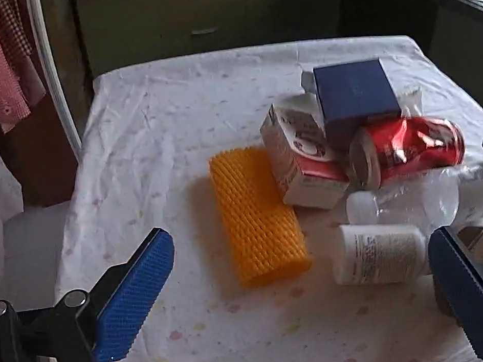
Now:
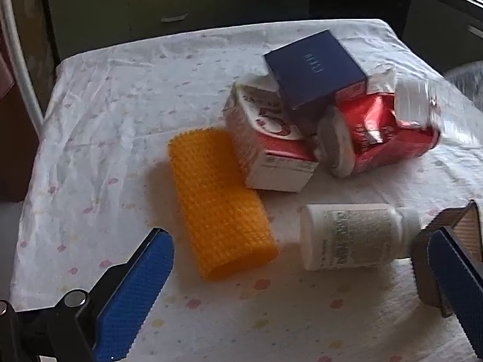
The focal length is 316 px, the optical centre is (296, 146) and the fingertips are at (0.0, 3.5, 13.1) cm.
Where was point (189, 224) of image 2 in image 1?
[231, 236]
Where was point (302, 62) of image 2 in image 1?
[336, 86]
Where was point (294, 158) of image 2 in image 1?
[329, 179]
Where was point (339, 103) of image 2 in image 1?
[369, 124]
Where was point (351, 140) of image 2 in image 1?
[378, 160]
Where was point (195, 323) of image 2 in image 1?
[234, 327]
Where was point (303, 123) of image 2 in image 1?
[335, 144]
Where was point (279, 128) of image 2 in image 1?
[314, 150]
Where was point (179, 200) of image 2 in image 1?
[221, 215]
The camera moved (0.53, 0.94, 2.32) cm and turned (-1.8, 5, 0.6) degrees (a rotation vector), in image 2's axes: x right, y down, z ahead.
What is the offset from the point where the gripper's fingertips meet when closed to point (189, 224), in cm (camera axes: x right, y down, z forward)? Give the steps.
Match in image 1: (231, 236)
Lens distortion: too large to triangulate
Depth by eye ≈ 21.8 cm
Right of the camera ≈ -7.8 cm
Down from the camera ≈ 5.7 cm
Offset = (right, down, depth) - fingertips = (-7.8, 5.7, 21.8) - (0.0, 3.5, 13.1) = (-7.8, 2.2, 8.7) cm
Between the fingers? no
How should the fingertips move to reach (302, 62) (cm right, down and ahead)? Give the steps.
Match in image 1: (336, 86)
Lens distortion: too large to triangulate
Depth by eye ≈ 29.7 cm
Right of the camera ≈ 0.6 cm
Down from the camera ≈ -8.1 cm
Offset = (right, down, depth) - fingertips = (0.6, -8.1, 29.7) - (0.0, 3.5, 13.1) = (0.6, -11.6, 16.6) cm
Between the fingers? no
